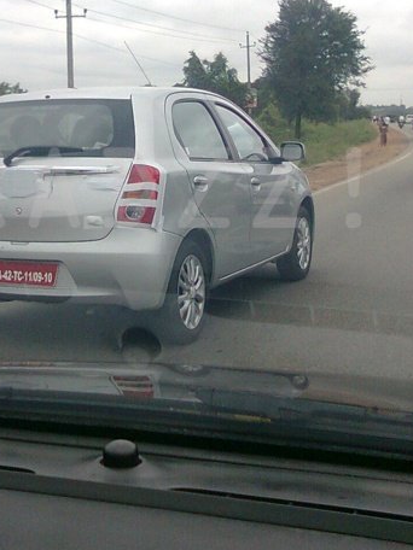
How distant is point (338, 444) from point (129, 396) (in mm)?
728

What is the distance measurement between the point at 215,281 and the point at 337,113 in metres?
46.0

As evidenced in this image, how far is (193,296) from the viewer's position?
6.48 meters

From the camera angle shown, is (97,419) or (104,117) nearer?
(97,419)

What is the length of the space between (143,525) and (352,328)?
4.67 m

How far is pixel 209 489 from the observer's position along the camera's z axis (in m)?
2.74

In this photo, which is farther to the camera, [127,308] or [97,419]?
[127,308]

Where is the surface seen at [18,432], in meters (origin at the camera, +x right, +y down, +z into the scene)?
(-0.62, 0.52, 3.22)

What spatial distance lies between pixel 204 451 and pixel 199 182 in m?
3.62

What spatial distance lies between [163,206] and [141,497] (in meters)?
3.40

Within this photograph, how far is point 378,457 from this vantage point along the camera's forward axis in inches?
113

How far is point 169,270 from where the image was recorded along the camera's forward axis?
5.99 m

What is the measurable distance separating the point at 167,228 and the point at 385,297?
293cm

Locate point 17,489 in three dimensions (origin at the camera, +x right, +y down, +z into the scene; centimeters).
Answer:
(-54, 61, 279)

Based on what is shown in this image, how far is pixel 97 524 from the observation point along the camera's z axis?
2584mm

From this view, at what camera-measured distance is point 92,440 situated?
313 cm

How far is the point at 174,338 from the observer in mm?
6330

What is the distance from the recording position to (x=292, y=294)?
27.6ft

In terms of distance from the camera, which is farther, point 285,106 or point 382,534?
point 285,106

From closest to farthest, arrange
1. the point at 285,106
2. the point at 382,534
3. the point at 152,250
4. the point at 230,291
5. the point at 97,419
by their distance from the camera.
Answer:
the point at 382,534, the point at 97,419, the point at 152,250, the point at 230,291, the point at 285,106

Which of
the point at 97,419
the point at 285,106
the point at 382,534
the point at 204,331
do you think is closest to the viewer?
the point at 382,534

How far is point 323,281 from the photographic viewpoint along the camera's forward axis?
29.9ft

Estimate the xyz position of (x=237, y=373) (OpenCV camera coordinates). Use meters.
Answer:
(0.11, 0.36, 3.66)
